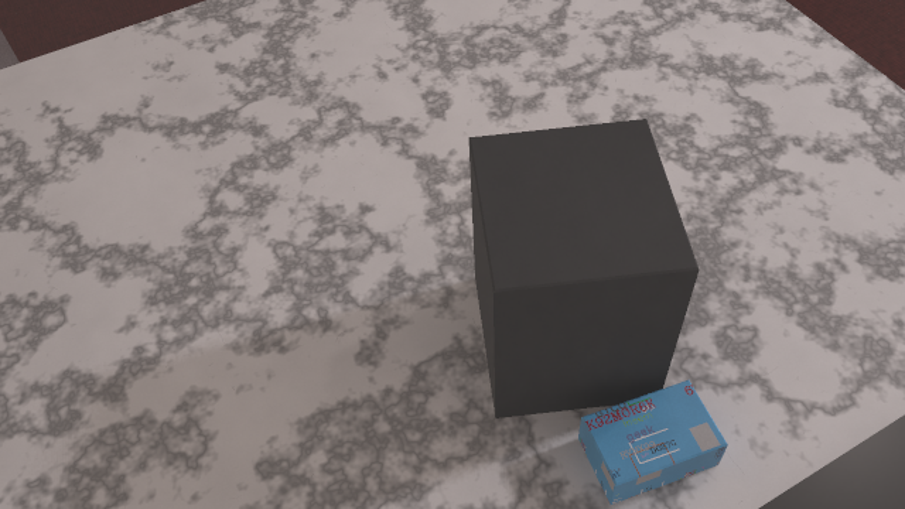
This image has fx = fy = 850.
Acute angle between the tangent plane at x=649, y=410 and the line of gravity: 90°
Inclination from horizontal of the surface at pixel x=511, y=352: 90°
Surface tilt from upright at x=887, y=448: 90°
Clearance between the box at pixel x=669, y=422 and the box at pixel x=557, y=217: 0.4cm
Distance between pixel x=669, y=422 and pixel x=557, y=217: 10.3cm
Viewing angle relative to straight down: 38°
